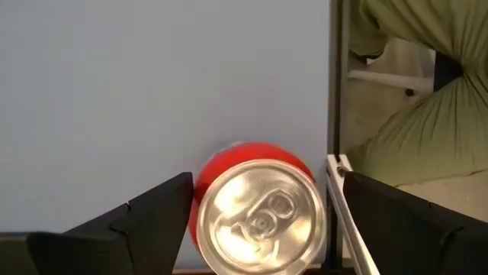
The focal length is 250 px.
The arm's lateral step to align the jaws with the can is 0.005 m to the left.
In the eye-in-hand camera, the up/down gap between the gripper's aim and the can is 0.009 m down.
